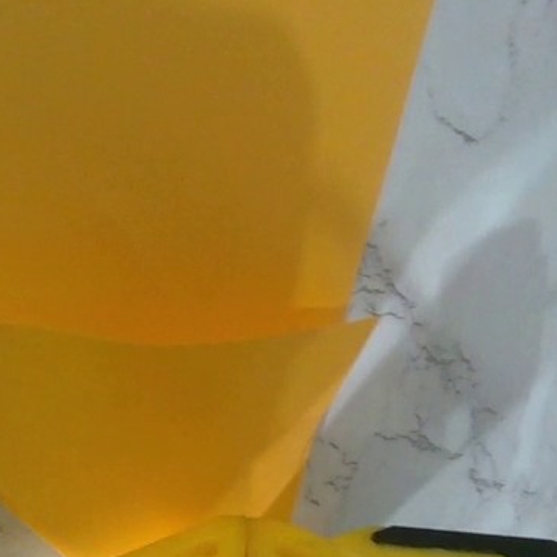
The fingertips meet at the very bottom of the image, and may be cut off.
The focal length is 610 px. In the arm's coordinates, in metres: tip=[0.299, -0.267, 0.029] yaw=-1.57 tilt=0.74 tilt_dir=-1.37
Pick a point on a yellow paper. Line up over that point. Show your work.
Yellow paper: at (68, 217)
Where the gripper would land: (185, 503)
Error right in the picture: about -0.015 m
Error up in the picture: about 0.051 m
Picture right, in the arm's axes = (cos(yaw), sin(yaw)) = (cos(-1.57), sin(-1.57)) = (0.001, -1.000)
Picture up, in the arm's axes = (-sin(yaw), cos(yaw)) = (1.000, 0.001)
Move = error right * picture right + error up * picture up = -0.015 * (0.001, -1.000) + 0.051 * (1.000, 0.001) = (0.051, 0.015) m
Target = tip + move = (0.299, -0.267) + (0.051, 0.015) = (0.350, -0.252) m
Length of the move = sqrt(0.051^2 + 0.015^2) = 0.053 m
Lined up before moving (within 0.02 m)? 0.053 >= 0.02, so no
